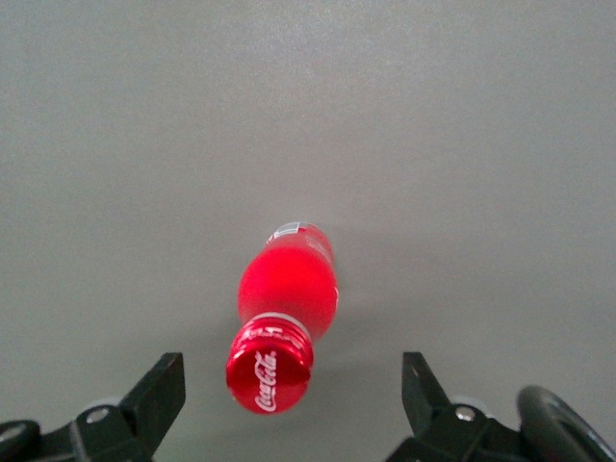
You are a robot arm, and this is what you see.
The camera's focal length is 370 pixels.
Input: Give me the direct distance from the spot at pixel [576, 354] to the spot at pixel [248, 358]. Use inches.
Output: Around 12.6 inches.
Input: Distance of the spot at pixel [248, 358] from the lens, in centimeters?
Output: Around 11.3 centimeters.
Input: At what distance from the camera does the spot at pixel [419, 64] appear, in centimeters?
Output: Around 27.7 centimeters.
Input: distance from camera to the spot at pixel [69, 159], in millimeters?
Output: Around 283 millimeters.
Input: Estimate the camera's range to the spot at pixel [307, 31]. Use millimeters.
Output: Around 272 millimeters.
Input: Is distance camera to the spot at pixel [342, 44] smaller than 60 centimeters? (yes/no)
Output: Yes.
